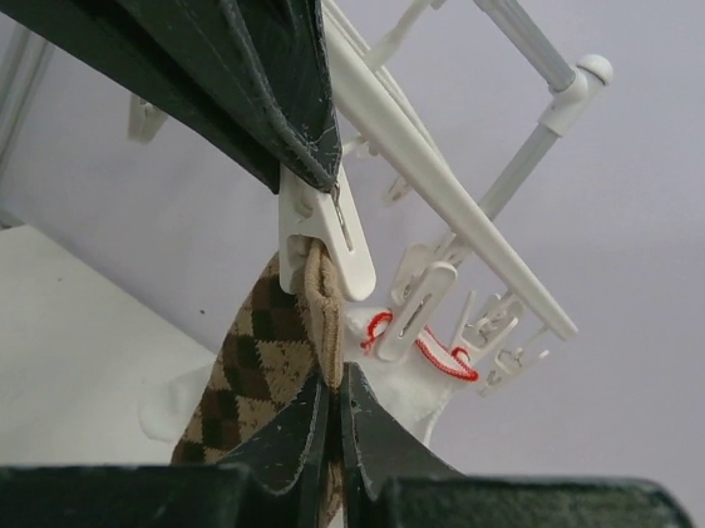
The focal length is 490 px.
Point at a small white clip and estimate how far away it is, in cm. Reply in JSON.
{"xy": [422, 282], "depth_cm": 20.5}
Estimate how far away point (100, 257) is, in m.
0.68
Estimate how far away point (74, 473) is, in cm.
3.3
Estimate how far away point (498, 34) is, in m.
0.52
